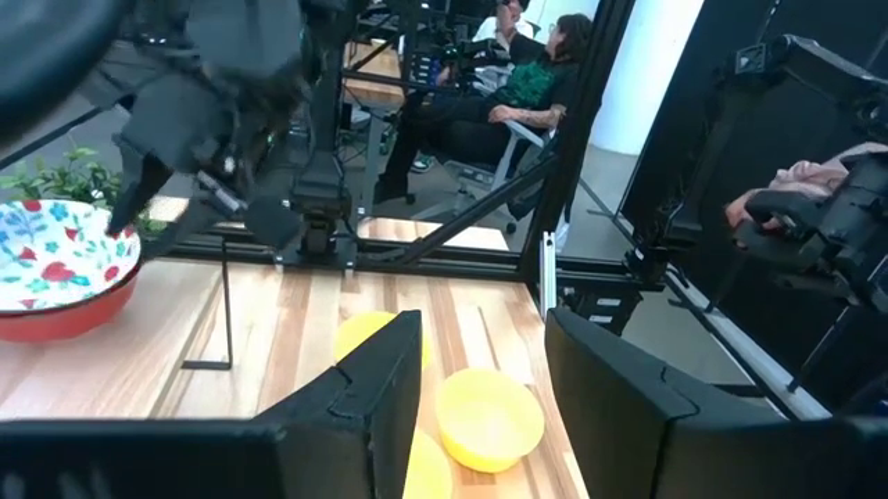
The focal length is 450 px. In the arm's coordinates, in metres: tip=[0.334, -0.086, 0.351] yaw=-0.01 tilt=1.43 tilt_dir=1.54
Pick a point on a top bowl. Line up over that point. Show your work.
Top bowl: pixel (65, 262)
Where the gripper would land: below the picture
Error right in the picture ≈ -0.305 m
Error up in the picture ≈ 0.232 m
Picture right, in the arm's axes = (cos(yaw), sin(yaw)) = (cos(-0.01), sin(-0.01)) = (1.000, -0.010)
Picture up, in the arm's axes = (-sin(yaw), cos(yaw)) = (0.010, 1.000)
Move = error right × picture right + error up × picture up = -0.305 × (1.000, -0.010) + 0.232 × (0.010, 1.000) = (-0.303, 0.235) m
Goal = tip + move = (0.334, -0.086) + (-0.303, 0.235) = (0.031, 0.149) m
Distance to move = √((-0.303)² + 0.235²) = 0.383 m
Lined up to begin with (within 0.02 m)? 0.383 ≥ 0.02, so no
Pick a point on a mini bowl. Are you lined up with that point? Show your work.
Mini bowl: pixel (491, 423)
Where the gripper would land: below the picture
Error right in the picture ≈ 0.089 m
Error up in the picture ≈ 0.277 m
Picture right, in the arm's axes = (cos(yaw), sin(yaw)) = (cos(-0.01), sin(-0.01)) = (1.000, -0.010)
Picture up, in the arm's axes = (-sin(yaw), cos(yaw)) = (0.010, 1.000)
Move = error right × picture right + error up × picture up = 0.089 × (1.000, -0.010) + 0.277 × (0.010, 1.000) = (0.092, 0.276) m
Goal = tip + move = (0.334, -0.086) + (0.092, 0.276) = (0.426, 0.190) m
Distance to move = √(0.092² + 0.276²) = 0.291 m
Lined up (within 0.02 m)? 0.291 ≥ 0.02, so no
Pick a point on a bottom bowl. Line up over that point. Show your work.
Bottom bowl: pixel (53, 325)
Where the gripper would land: below the picture
Error right in the picture ≈ -0.259 m
Error up in the picture ≈ 0.155 m
Picture right, in the arm's axes = (cos(yaw), sin(yaw)) = (cos(-0.01), sin(-0.01)) = (1.000, -0.010)
Picture up, in the arm's axes = (-sin(yaw), cos(yaw)) = (0.010, 1.000)
Move = error right × picture right + error up × picture up = -0.259 × (1.000, -0.010) + 0.155 × (0.010, 1.000) = (-0.257, 0.158) m
Goal = tip + move = (0.334, -0.086) + (-0.257, 0.158) = (0.077, 0.072) m
Distance to move = √((-0.257)² + 0.158²) = 0.302 m
Lined up to begin with (within 0.02 m)? 0.302 ≥ 0.02, so no
